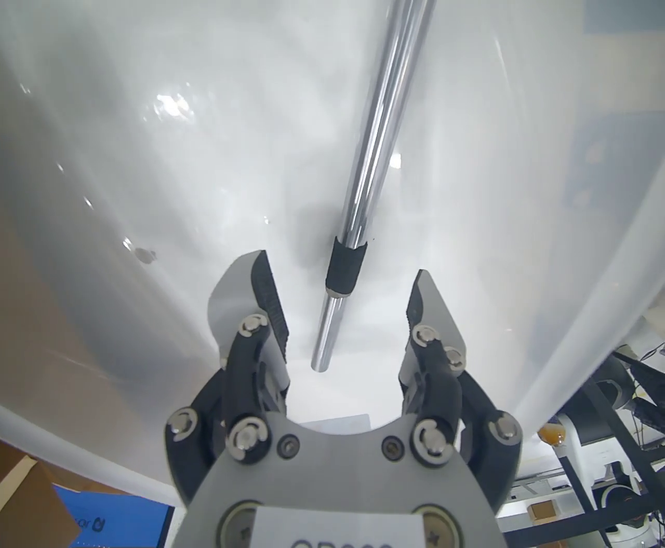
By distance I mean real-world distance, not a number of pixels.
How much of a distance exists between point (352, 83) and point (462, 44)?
0.05m

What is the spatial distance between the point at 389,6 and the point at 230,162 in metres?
0.09

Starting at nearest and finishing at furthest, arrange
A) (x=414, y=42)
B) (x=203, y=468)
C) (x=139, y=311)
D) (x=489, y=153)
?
(x=203, y=468) < (x=414, y=42) < (x=489, y=153) < (x=139, y=311)

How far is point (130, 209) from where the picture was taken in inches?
4.85

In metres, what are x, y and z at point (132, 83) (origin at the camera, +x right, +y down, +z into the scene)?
(-0.079, -0.077, 0.092)

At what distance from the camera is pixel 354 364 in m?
0.23

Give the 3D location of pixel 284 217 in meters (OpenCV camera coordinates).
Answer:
(-0.024, -0.032, 0.134)

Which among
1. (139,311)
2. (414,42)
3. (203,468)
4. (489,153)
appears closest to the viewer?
(203,468)

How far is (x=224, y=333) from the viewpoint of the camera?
0.09m

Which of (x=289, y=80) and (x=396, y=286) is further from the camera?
(x=396, y=286)

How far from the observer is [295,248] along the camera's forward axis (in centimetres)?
14.6

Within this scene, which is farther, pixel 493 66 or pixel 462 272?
pixel 462 272

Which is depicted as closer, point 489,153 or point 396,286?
point 489,153

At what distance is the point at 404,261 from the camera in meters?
0.16

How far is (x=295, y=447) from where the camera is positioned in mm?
61

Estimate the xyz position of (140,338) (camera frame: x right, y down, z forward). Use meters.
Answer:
(-0.120, 0.039, 0.153)

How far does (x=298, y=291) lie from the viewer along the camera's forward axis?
0.553ft

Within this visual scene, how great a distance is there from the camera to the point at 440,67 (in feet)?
0.31

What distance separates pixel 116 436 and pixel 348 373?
0.594ft

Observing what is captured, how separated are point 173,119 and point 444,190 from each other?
132mm

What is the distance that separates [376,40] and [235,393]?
133mm

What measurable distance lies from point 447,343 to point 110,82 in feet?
0.55

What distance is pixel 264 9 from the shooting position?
0.08 m
